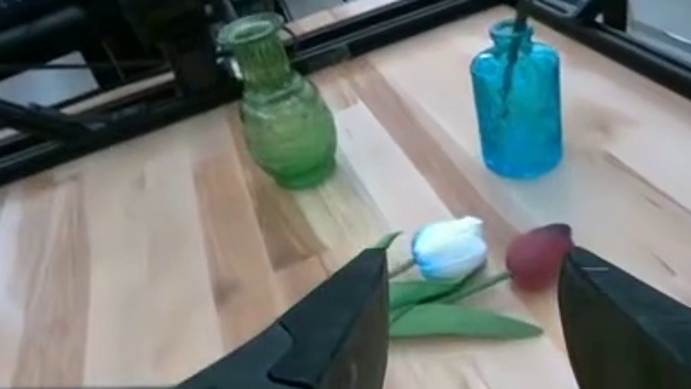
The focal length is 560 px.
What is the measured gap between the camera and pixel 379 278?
0.09 meters

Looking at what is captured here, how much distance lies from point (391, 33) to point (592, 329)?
608 mm

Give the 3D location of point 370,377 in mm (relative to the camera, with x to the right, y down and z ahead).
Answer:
(4, 28, 88)

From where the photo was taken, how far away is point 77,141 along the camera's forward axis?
0.62 m

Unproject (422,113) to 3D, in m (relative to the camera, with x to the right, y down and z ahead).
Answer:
(0.074, -0.076, 0.518)

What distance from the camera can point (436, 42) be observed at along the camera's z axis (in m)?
0.63

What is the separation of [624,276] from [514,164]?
0.33m

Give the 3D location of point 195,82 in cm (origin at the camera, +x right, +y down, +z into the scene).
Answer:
(-15.7, -12.1, 62.3)

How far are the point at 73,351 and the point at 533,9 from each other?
1.776 ft

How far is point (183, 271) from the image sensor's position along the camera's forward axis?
0.43m

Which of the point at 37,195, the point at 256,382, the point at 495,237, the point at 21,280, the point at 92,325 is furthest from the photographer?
the point at 37,195

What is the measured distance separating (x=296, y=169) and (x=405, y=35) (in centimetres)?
28.6

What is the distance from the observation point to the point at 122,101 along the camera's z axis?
2.184 ft

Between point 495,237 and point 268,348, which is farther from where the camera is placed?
point 495,237

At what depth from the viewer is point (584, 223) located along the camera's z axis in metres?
0.36

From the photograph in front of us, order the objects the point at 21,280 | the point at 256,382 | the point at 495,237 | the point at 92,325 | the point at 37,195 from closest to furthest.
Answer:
the point at 256,382 < the point at 495,237 < the point at 92,325 < the point at 21,280 < the point at 37,195

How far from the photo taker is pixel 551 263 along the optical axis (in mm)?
315

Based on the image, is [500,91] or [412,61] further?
[412,61]

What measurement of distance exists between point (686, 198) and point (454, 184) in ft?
0.54

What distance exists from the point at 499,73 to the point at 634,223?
5.31 inches

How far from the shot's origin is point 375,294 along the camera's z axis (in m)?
0.09

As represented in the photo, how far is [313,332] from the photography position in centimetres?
7.1
